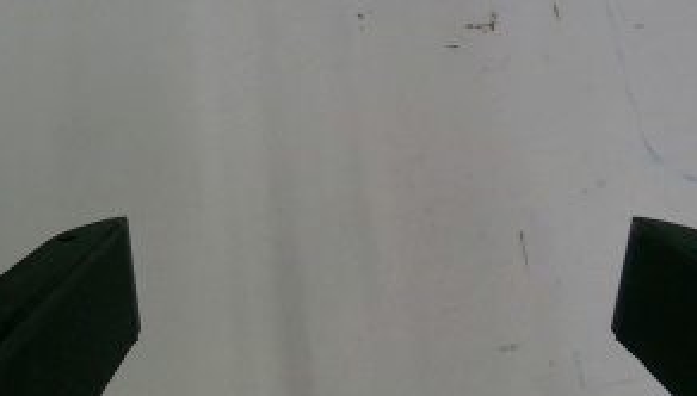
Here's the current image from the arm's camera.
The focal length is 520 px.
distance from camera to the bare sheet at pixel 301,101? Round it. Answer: 21 cm from the camera.
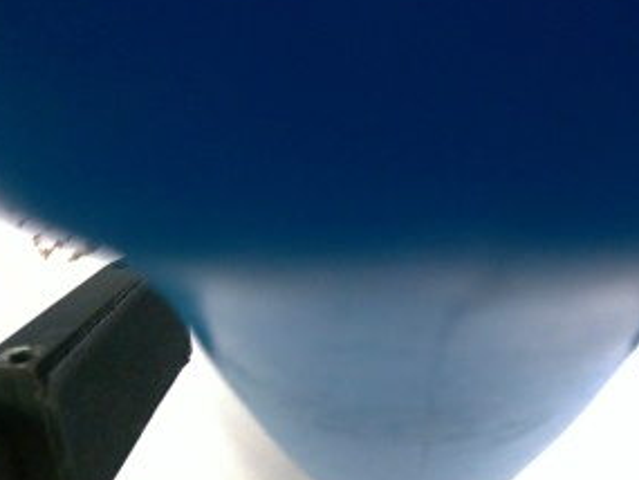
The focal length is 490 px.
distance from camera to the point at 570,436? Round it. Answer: 14 cm from the camera.
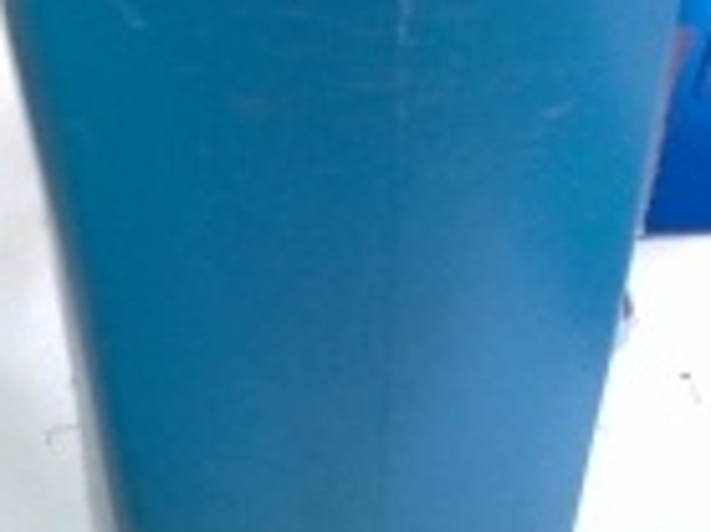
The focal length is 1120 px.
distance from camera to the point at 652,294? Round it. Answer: 32 cm from the camera.
